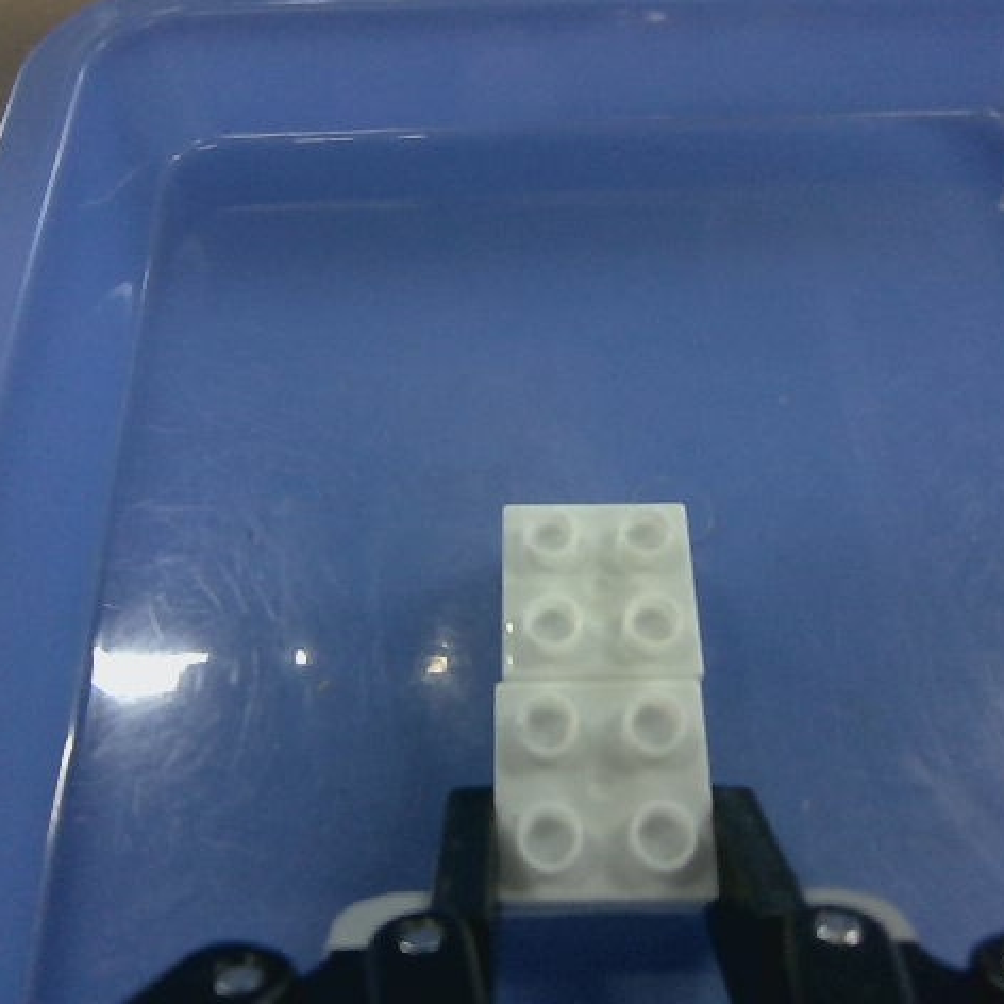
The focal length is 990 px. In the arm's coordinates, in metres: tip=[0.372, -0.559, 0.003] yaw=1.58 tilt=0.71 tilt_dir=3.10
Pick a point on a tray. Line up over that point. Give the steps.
Tray: at (337, 271)
Where the gripper would land: (600, 849)
Error right in the image ≈ -0.055 m
Error up in the image ≈ 0.129 m
Image right, in the arm's axes = (cos(yaw), sin(yaw)) = (cos(1.58), sin(1.58)) = (-0.009, 1.000)
Image up, in the arm's axes = (-sin(yaw), cos(yaw)) = (-1.000, -0.009)
Move = error right × image right + error up × image up = -0.055 × (-0.009, 1.000) + 0.129 × (-1.000, -0.009) = (-0.129, -0.056) m
Goal = tip + move = (0.372, -0.559) + (-0.129, -0.056) = (0.243, -0.615) m
Length of the move = √((-0.129)² + (-0.056)²) = 0.141 m
Lined up before the move (within 0.02 m)? 0.141 ≥ 0.02, so no
